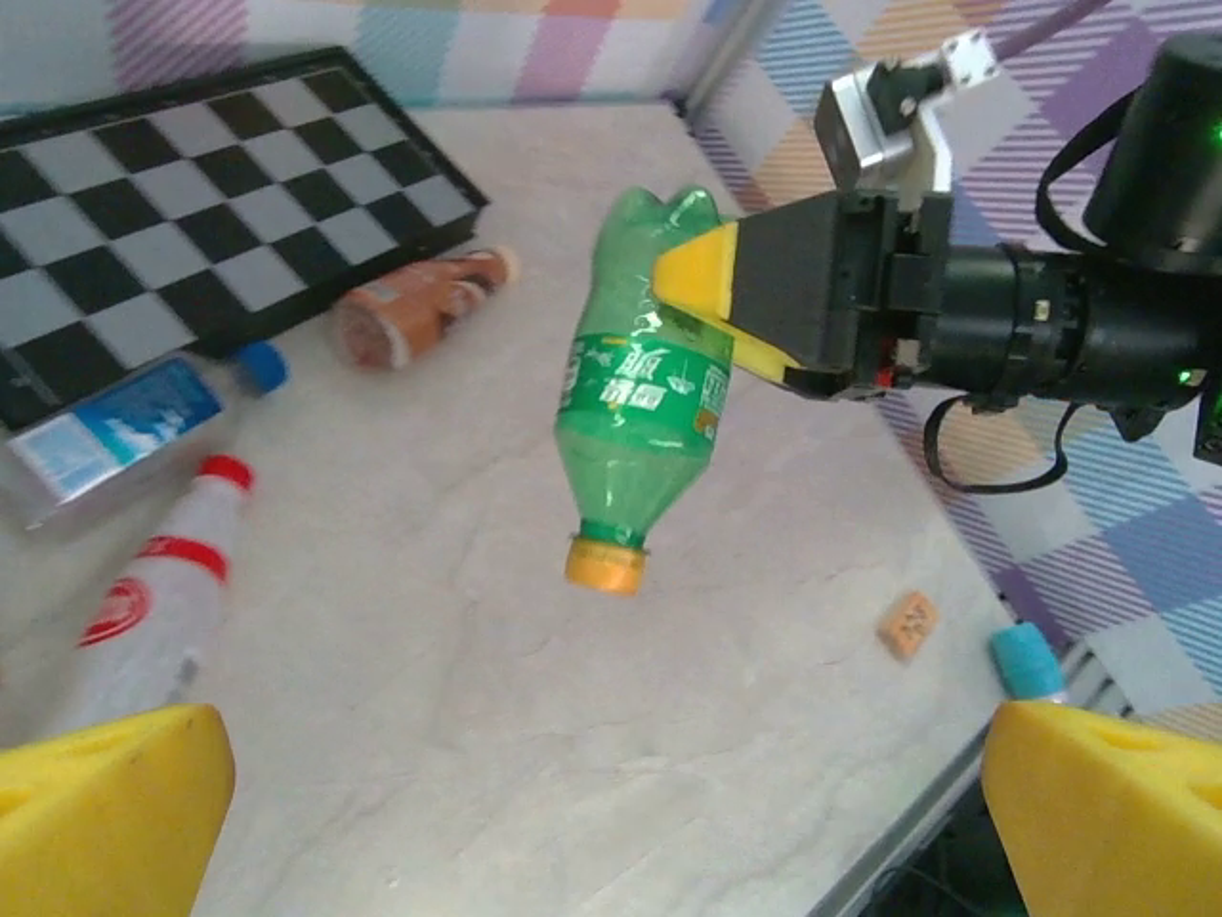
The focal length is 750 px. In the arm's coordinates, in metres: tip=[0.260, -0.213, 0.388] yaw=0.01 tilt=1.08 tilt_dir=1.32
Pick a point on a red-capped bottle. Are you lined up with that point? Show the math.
Red-capped bottle: pixel (144, 593)
Going straight down, the gripper lands at: (283, 884)
Gap right in the picture ≈ -0.094 m
Gap up in the picture ≈ 0.119 m
Picture right, in the arm's axes = (cos(yaw), sin(yaw)) = (cos(0.01), sin(0.01)) = (1.000, 0.010)
Picture up, in the arm's axes = (-sin(yaw), cos(yaw)) = (-0.010, 1.000)
Move = gap right × picture right + gap up × picture up = -0.094 × (1.000, 0.010) + 0.119 × (-0.010, 1.000) = (-0.095, 0.118) m
New position = tip + move = (0.260, -0.213) + (-0.095, 0.118) = (0.165, -0.095) m
Distance to move = √((-0.095)² + 0.118²) = 0.151 m
Lined up (within 0.02 m)? 0.151 ≥ 0.02, so no
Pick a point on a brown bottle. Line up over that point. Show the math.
Brown bottle: pixel (409, 308)
Going straight down, the gripper lands at: (283, 884)
Gap right in the picture ≈ 0.004 m
Gap up in the picture ≈ 0.327 m
Picture right, in the arm's axes = (cos(yaw), sin(yaw)) = (cos(0.01), sin(0.01)) = (1.000, 0.010)
Picture up, in the arm's axes = (-sin(yaw), cos(yaw)) = (-0.010, 1.000)
Move = gap right × picture right + gap up × picture up = 0.004 × (1.000, 0.010) + 0.327 × (-0.010, 1.000) = (0.001, 0.327) m
New position = tip + move = (0.260, -0.213) + (0.001, 0.327) = (0.261, 0.114) m
Distance to move = √(0.001² + 0.327²) = 0.327 m
Already lined up (within 0.02 m)? 0.327 ≥ 0.02, so no
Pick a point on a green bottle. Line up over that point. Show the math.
Green bottle: pixel (646, 392)
Going straight down, the gripper lands at: (283, 884)
Gap right in the picture ≈ 0.069 m
Gap up in the picture ≈ 0.149 m
Picture right, in the arm's axes = (cos(yaw), sin(yaw)) = (cos(0.01), sin(0.01)) = (1.000, 0.010)
Picture up, in the arm's axes = (-sin(yaw), cos(yaw)) = (-0.010, 1.000)
Move = gap right × picture right + gap up × picture up = 0.069 × (1.000, 0.010) + 0.149 × (-0.010, 1.000) = (0.068, 0.150) m
New position = tip + move = (0.260, -0.213) + (0.068, 0.150) = (0.328, -0.063) m
Distance to move = √(0.068² + 0.150²) = 0.165 m
Already lined up (within 0.02 m)? 0.165 ≥ 0.02, so no
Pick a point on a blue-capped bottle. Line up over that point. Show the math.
Blue-capped bottle: pixel (126, 430)
Going straight down, the gripper lands at: (283, 884)
Gap right in the picture ≈ -0.125 m
Gap up in the picture ≈ 0.200 m
Picture right, in the arm's axes = (cos(yaw), sin(yaw)) = (cos(0.01), sin(0.01)) = (1.000, 0.010)
Picture up, in the arm's axes = (-sin(yaw), cos(yaw)) = (-0.010, 1.000)
Move = gap right × picture right + gap up × picture up = -0.125 × (1.000, 0.010) + 0.200 × (-0.010, 1.000) = (-0.127, 0.199) m
New position = tip + move = (0.260, -0.213) + (-0.127, 0.199) = (0.133, -0.014) m
Distance to move = √((-0.127)² + 0.199²) = 0.236 m
Already lined up (within 0.02 m)? 0.236 ≥ 0.02, so no
